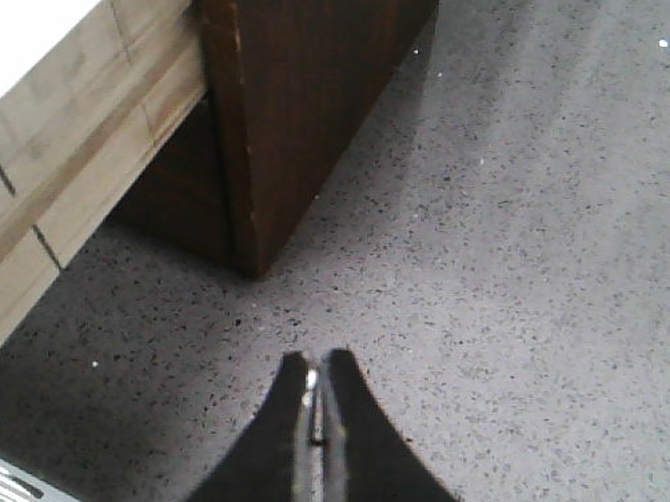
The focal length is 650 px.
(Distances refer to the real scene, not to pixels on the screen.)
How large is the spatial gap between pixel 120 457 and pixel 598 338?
21.3 cm

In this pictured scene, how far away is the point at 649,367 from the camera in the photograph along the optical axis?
0.296 m

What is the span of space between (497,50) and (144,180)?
252 millimetres

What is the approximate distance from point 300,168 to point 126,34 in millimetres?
137

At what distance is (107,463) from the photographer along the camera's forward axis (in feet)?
0.872

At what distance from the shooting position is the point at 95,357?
290mm

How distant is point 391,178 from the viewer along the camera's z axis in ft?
1.159

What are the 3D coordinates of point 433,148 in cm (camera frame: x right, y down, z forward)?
(5.5, -5.8, 36.6)

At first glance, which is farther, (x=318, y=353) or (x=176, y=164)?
(x=318, y=353)

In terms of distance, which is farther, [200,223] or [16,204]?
[200,223]

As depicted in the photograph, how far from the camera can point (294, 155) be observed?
282 millimetres

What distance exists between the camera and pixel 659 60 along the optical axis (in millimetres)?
415

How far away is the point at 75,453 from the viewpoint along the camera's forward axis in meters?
0.268

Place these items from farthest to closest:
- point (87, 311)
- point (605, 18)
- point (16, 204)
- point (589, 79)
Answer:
point (605, 18) → point (589, 79) → point (87, 311) → point (16, 204)

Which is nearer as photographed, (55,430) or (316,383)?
(316,383)

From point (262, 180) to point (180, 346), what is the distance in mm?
89

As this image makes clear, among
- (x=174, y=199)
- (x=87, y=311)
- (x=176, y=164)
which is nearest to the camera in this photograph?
(x=176, y=164)

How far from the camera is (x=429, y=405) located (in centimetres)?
28.3

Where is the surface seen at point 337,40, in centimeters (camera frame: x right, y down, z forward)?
(0.1, -8.9, 27.4)

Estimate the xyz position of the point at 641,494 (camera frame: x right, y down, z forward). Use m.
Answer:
(0.120, 0.095, 0.265)

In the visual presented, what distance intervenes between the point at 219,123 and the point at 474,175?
0.174m

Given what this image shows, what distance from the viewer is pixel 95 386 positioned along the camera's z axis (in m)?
0.283
